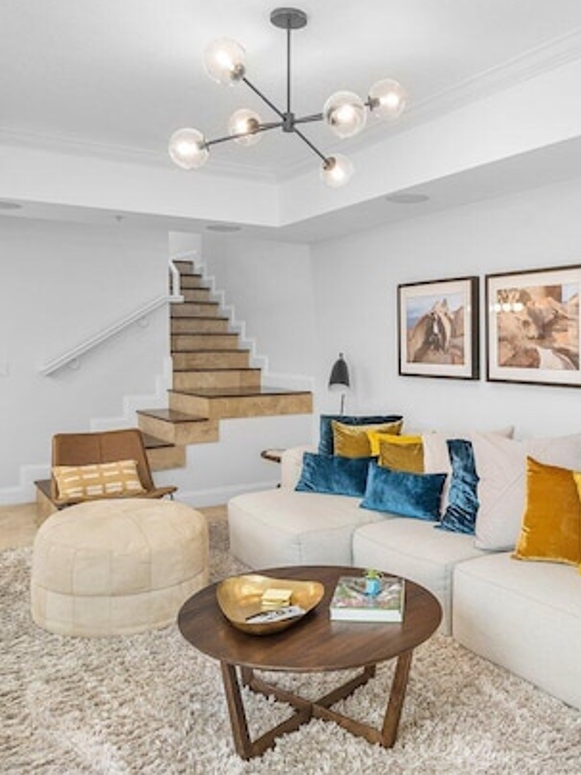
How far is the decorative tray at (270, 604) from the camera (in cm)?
248.4
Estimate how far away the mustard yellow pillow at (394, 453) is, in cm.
409.4
